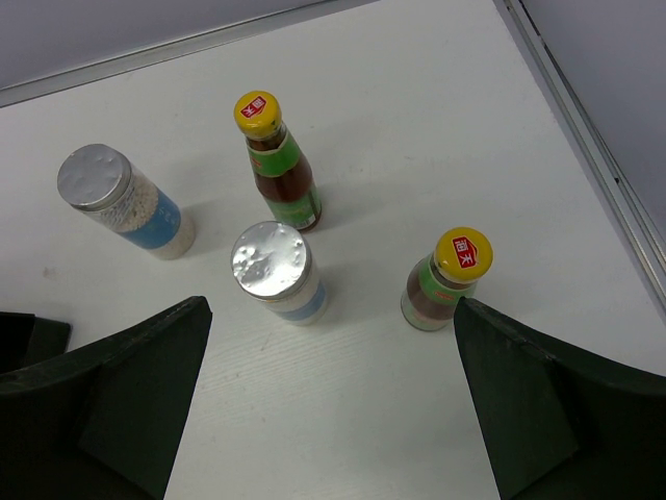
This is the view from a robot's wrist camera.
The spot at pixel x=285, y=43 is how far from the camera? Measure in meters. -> 0.539 m
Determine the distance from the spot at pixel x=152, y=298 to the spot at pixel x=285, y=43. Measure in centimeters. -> 36.5 cm
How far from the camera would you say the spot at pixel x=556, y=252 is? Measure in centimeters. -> 42.1 cm
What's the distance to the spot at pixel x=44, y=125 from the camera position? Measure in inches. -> 21.1 in
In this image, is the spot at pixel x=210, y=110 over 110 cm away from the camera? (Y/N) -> N
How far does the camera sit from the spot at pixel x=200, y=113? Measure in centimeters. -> 51.7 cm
